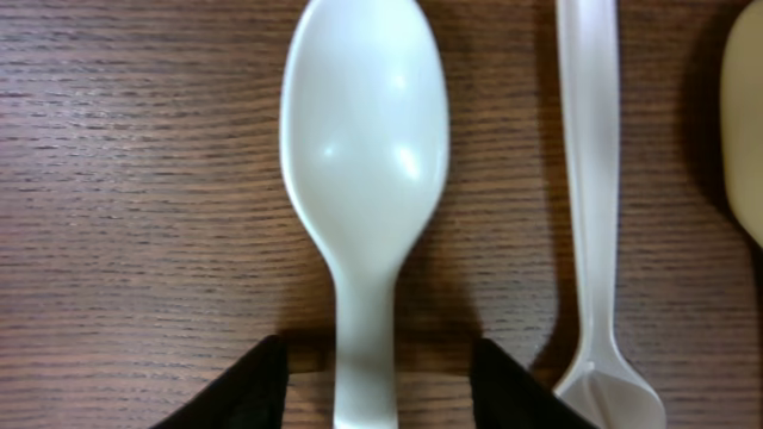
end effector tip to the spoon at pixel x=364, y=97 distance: 0.06m
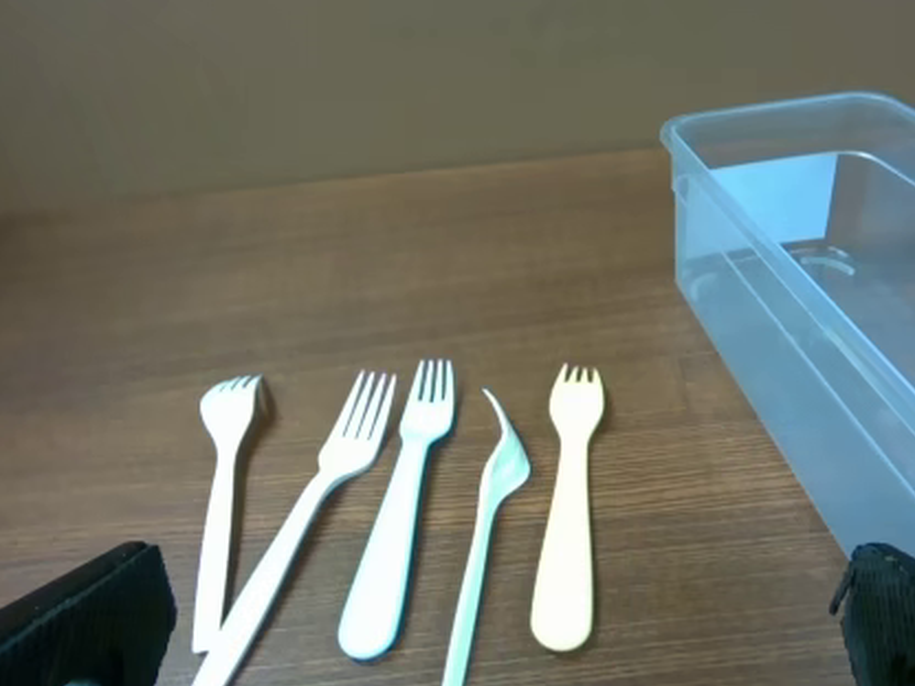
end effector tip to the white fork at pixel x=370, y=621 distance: 0.19m
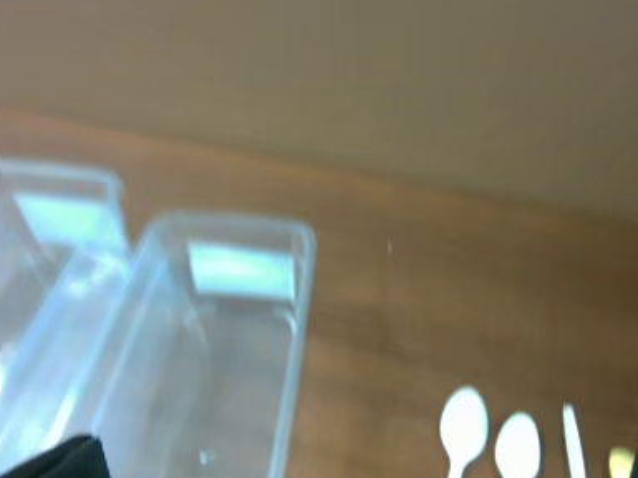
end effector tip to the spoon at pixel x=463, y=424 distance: 0.36m
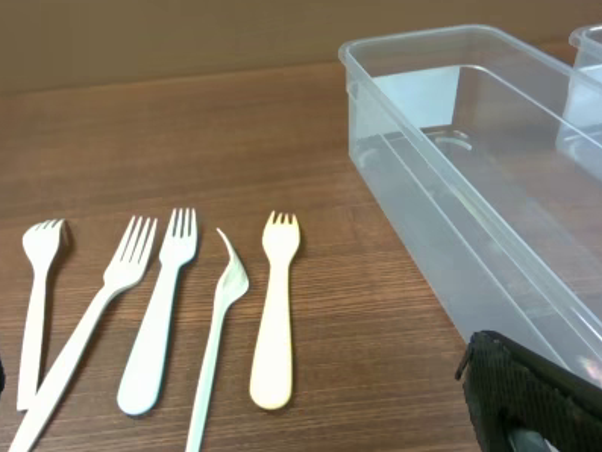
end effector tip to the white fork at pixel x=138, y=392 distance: 0.20m
